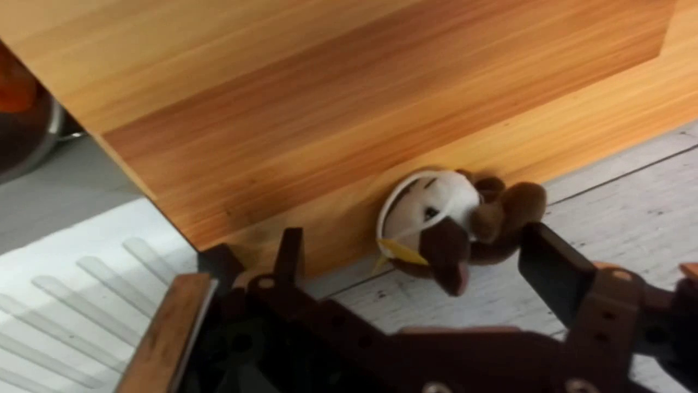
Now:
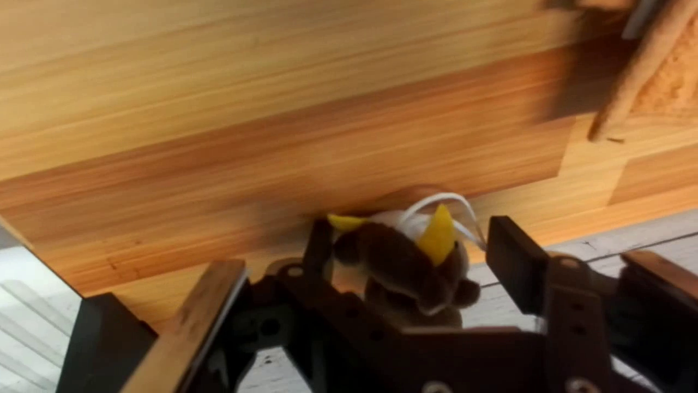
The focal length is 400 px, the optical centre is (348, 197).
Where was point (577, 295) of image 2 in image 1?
on the gripper
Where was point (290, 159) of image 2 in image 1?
[399, 66]
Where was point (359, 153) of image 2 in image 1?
[466, 51]
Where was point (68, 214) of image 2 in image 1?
[189, 156]
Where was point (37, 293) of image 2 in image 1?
[156, 252]
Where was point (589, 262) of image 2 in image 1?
[692, 150]
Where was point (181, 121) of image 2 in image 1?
[297, 33]
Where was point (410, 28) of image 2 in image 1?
out of view
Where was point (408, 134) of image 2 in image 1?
[516, 21]
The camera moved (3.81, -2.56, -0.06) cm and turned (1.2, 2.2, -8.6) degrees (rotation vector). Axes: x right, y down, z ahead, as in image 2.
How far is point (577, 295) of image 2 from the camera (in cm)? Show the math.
In image 1: it moves with the camera, so can't triangulate
Depth ~ 9.7 cm
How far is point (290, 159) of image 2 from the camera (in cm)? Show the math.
In image 1: (399, 66)
Lens distortion: small
Corrected for the turn = (399, 66) rotated by (-1.2, -2.2, 8.6) degrees = (401, 84)
Parallax in x = 401 - 290 = 111 px
Pixels from centre = 401 - 348 = 53 px
Depth = (focal length * move right - pixels from centre * move ahead) / parallax = (400 * 3.81 - 53 * (-0.06)) / 111 = (1524 - (-3.18)) / 111 = 1527.18 / 111 = 13.8 cm
